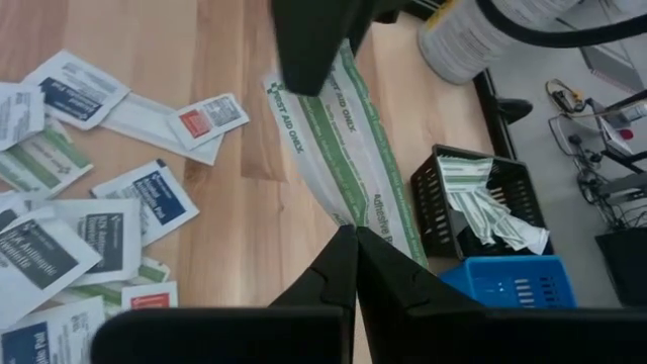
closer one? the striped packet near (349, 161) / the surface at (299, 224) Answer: the striped packet near (349, 161)
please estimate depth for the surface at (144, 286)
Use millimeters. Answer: 208 millimeters
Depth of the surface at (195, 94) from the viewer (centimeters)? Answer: 27.4 centimeters
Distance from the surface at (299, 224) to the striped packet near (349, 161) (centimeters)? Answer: 17.4 centimeters
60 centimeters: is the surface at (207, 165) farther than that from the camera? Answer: nope
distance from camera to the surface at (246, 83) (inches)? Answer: 11.9 inches
